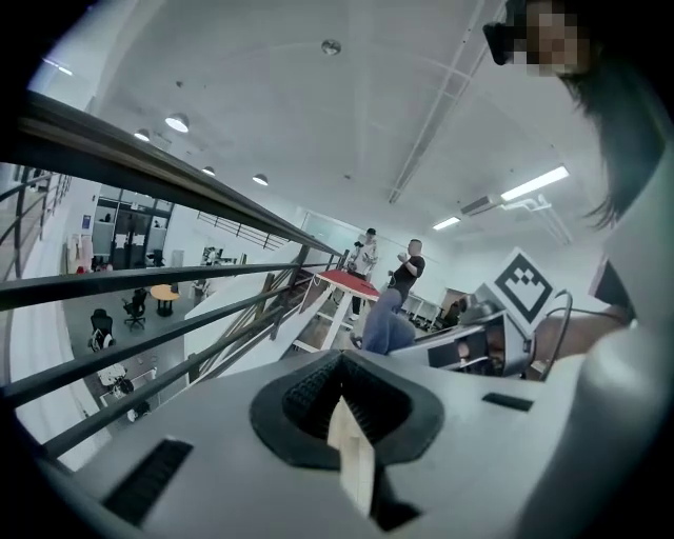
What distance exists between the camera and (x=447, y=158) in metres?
2.52

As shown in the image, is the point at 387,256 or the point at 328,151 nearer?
the point at 328,151

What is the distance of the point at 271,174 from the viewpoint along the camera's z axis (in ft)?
17.07

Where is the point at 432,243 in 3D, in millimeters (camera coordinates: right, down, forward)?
(3478, -1023, 5535)

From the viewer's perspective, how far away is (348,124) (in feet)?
8.84

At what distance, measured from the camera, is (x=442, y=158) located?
2585 millimetres

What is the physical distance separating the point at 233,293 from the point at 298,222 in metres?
3.80

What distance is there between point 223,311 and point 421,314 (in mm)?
6209

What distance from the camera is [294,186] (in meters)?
5.49

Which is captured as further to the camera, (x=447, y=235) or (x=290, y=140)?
(x=447, y=235)

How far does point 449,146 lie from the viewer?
221.9cm

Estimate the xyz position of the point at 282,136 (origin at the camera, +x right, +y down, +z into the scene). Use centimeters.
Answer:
(-157.3, -365.2, 342.5)

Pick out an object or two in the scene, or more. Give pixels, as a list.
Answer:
- handrail (158, 173)

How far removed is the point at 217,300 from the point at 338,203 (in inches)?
191.22

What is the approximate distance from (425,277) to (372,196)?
3608 mm

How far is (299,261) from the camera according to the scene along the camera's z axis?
1205 mm

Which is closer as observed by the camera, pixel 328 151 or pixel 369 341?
pixel 369 341

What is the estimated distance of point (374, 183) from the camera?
4.62 meters
